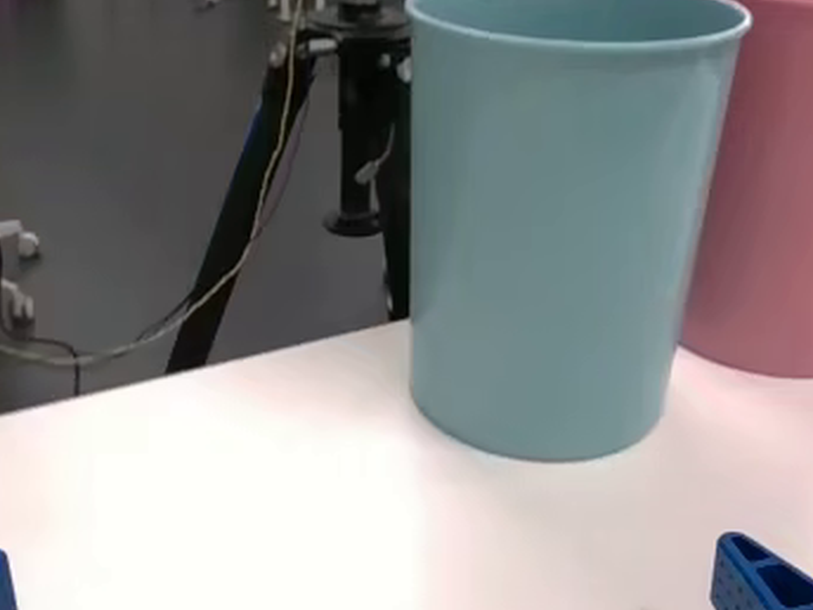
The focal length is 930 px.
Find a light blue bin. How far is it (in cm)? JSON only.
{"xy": [563, 173], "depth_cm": 41.2}
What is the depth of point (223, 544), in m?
0.44
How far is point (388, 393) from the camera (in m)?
0.55
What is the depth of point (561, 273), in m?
0.44
